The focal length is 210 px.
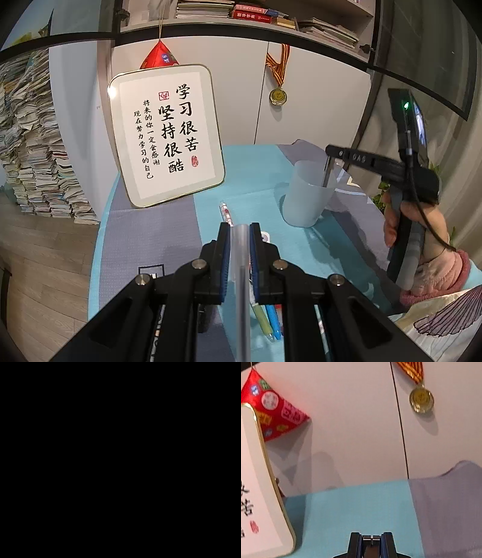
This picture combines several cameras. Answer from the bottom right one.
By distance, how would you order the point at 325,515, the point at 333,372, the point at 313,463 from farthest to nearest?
1. the point at 313,463
2. the point at 333,372
3. the point at 325,515

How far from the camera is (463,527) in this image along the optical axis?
10.08 inches

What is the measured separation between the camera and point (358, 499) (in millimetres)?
368

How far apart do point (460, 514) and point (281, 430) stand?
445 millimetres

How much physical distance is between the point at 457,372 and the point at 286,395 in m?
0.432

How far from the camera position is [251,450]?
0.273 meters

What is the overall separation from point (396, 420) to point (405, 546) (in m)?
0.339

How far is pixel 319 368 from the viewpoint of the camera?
1.536 feet

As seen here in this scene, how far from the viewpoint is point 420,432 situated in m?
0.519

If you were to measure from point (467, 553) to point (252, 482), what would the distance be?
314mm

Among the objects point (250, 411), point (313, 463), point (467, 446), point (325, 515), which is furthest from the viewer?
point (313, 463)

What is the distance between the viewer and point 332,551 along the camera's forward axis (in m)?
0.276

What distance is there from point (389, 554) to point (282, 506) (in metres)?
0.231

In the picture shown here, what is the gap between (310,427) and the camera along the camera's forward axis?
1.803 ft

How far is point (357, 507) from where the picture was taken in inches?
13.80

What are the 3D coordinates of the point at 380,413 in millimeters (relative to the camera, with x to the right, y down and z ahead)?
(48, -118, 510)

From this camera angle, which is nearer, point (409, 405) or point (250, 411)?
point (250, 411)

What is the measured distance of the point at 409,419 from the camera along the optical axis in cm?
50.7

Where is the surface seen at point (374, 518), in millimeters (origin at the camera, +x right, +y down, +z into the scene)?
(20, 93, 317)

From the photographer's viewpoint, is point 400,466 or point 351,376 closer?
point 351,376

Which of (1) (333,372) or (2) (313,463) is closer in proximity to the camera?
(1) (333,372)

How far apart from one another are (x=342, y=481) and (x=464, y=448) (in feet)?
1.227

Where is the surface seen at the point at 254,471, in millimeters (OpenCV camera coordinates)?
(-157, 13, 274)
